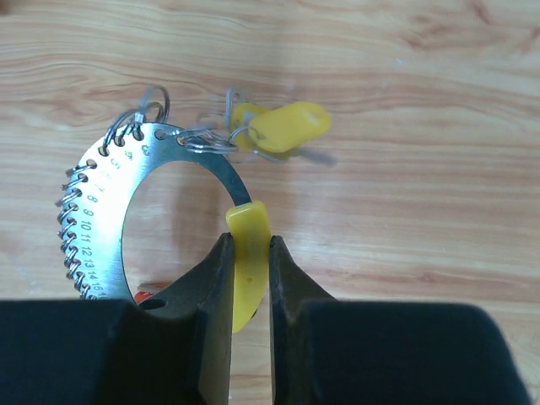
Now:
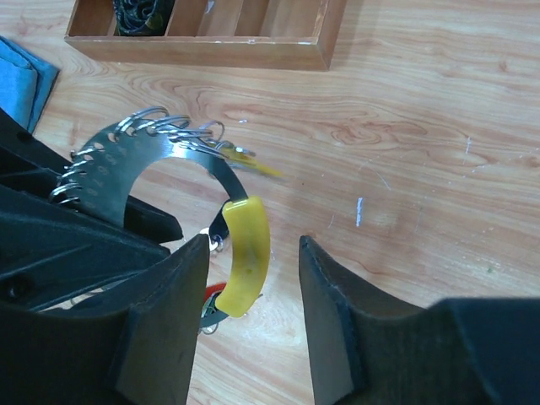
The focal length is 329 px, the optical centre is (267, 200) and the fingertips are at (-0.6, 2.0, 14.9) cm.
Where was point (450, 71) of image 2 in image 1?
[173, 1]
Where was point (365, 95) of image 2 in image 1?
[76, 51]
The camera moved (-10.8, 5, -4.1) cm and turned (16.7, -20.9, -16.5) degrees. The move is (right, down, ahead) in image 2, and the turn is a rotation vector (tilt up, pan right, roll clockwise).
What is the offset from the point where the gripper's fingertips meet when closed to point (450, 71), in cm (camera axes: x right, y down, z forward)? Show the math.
In image 1: (173, 1)
Lens distortion: small
With the camera's turn undone = (173, 1) rotated by (-16.7, 20.9, 16.5) degrees = (338, 116)
Parallax in x = 338 - 450 = -112 px
Pixels from centre = 338 - 267 = 71 px
Depth = (focal length × move right - pixels from centre × move ahead) / parallax = (329 × (-10.8) - 71 × (-4.1)) / (-112) = (-3553.2 - (-291.1)) / (-112) = -3262.1 / (-112) = 29.1 cm
Right of the camera ≈ 16.4 cm
Down from the camera ≈ -11.5 cm
Offset = (right, down, depth) - fingertips = (16.4, -11.5, 29.1) - (-0.6, 2.0, 14.9) = (17.0, -13.5, 14.2) cm
Between the fingers? no
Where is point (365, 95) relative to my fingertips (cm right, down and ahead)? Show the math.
In image 1: (76, 51)
Lens distortion: small
With the camera's turn undone = (76, 51) rotated by (-16.7, 20.9, 16.5) degrees = (249, 142)
Parallax in x = 249 - 365 = -116 px
Pixels from centre = 249 - 267 = -18 px
Depth = (focal length × move right - pixels from centre × move ahead) / parallax = (329 × (-10.8) - (-18) × (-4.1)) / (-116) = (-3553.2 - 73.8) / (-116) = -3627 / (-116) = 31.3 cm
Right of the camera = (x - centre x) × depth / focal length = (365 - 267) × 31.3 / 329 = 9.3 cm
Down from the camera = (y - centre y) × depth / focal length = (95 - 200) × 31.3 / 329 = -10.0 cm
Offset = (right, down, depth) - fingertips = (9.3, -10.0, 31.3) - (-0.6, 2.0, 14.9) = (9.9, -12.0, 16.4) cm
Between the fingers? no
